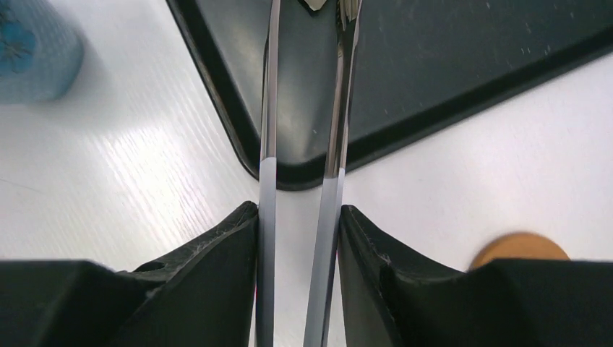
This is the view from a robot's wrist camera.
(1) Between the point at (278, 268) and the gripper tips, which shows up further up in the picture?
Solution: the gripper tips
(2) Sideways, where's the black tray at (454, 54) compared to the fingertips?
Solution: 10.9 centimeters to the right
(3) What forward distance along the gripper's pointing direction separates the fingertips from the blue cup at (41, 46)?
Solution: 5.6 centimeters
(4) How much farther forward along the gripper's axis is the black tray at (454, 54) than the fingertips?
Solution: 12.4 centimeters
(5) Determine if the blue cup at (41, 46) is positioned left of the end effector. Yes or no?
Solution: yes
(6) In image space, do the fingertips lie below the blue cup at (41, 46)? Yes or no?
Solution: yes
